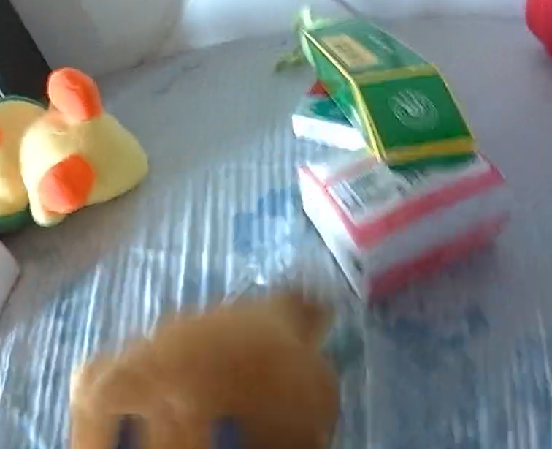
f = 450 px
How far would I have to move to get from the surface at (466, 72) to the surface at (323, 4) in a straight line? Report lengths in centimeters. Answer in a sentence. -> The direct distance between the surface at (466, 72) and the surface at (323, 4) works out to 17.1 cm.
How far does the surface at (466, 72) lie from the point of view of this shot? Report lengths in centimeters. Answer in a sentence. -> Looking through the camera, the surface at (466, 72) is about 40.4 cm away.
distance camera the surface at (118, 316)
Report lengths in centimeters. Answer in a sentence. -> The distance between the lens and the surface at (118, 316) is 27.7 cm.
Roughly how far is the surface at (507, 155) from the surface at (31, 251) in the actual scene? Report lengths in centimeters. Answer in a sentence. -> The direct distance between the surface at (507, 155) and the surface at (31, 251) works out to 39.2 cm.
How far apart are the surface at (381, 311) and the surface at (507, 284) in real space, point to point? Report lengths in centimeters. Answer in a sentence. -> As the crow flies, the surface at (381, 311) to the surface at (507, 284) is 8.9 cm.
At what distance from the camera does the surface at (381, 311) appear? Report lengths in centimeters. Answer in a sentence. -> Judging by eye, the surface at (381, 311) is 25.9 cm from the camera.
What's the depth to the surface at (323, 4)? Report lengths in centimeters. Answer in a sentence. -> The picture puts the surface at (323, 4) at a depth of 46.7 cm.
Checking: how far is the surface at (507, 155) from my camera right now? Report lengths in centimeters. Answer in a sentence. -> Along the camera's viewing axis, the surface at (507, 155) is 32.9 cm out.
